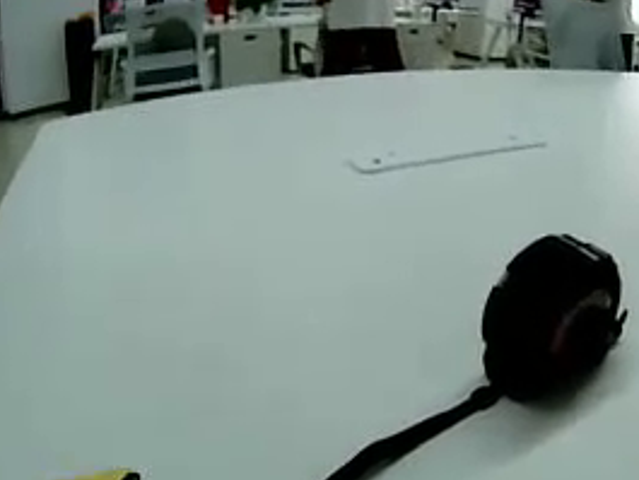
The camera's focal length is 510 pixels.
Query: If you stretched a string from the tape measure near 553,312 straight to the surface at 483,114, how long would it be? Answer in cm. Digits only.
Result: 62.1
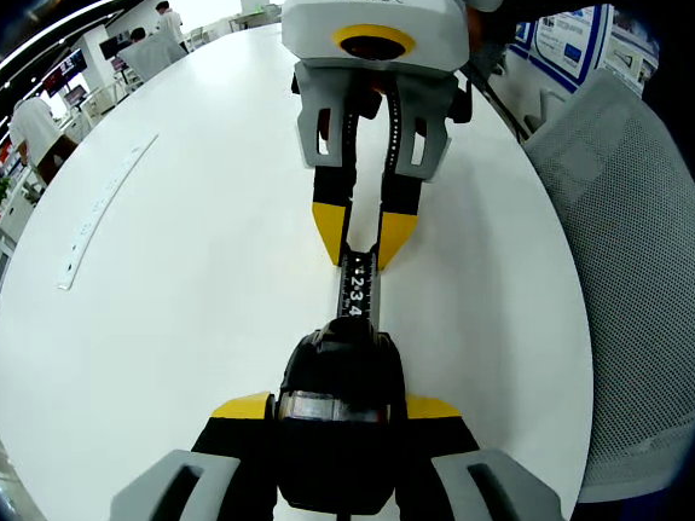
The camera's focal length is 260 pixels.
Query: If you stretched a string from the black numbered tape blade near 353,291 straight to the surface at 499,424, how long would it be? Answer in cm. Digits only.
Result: 14.1
